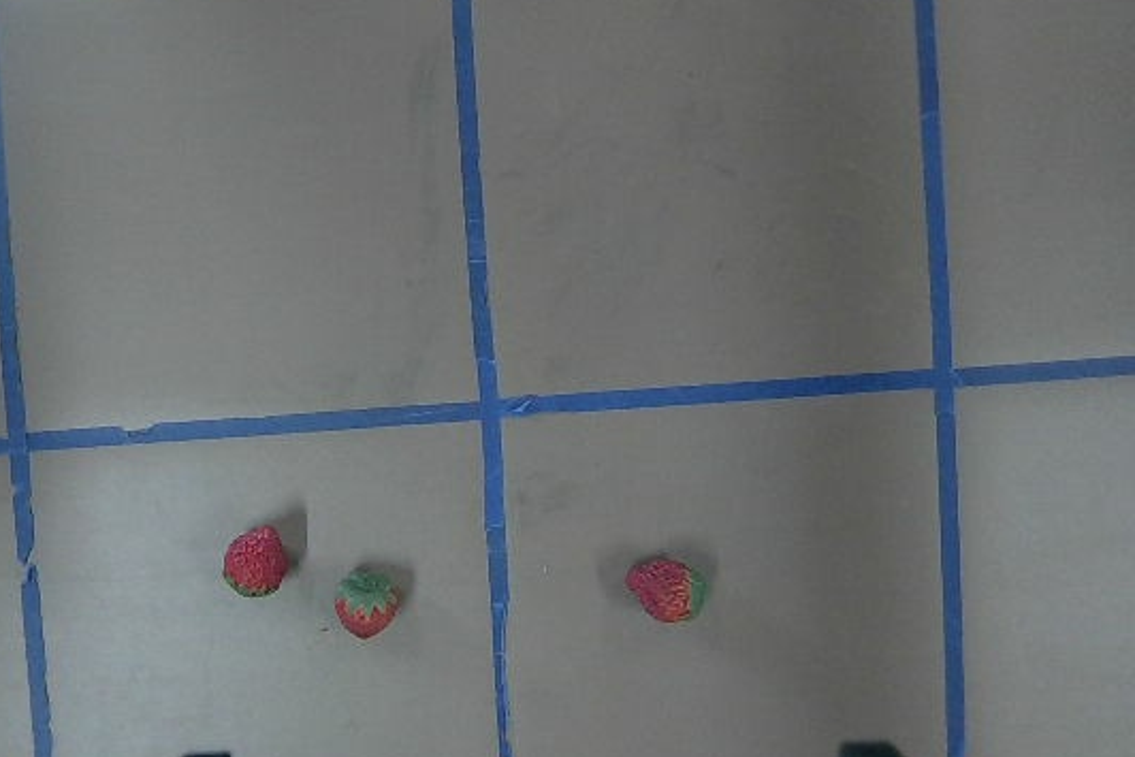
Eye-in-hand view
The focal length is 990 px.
[request] Grasp planning: width of the strawberry at <370, 602> (mm)?
[reply] about 30 mm
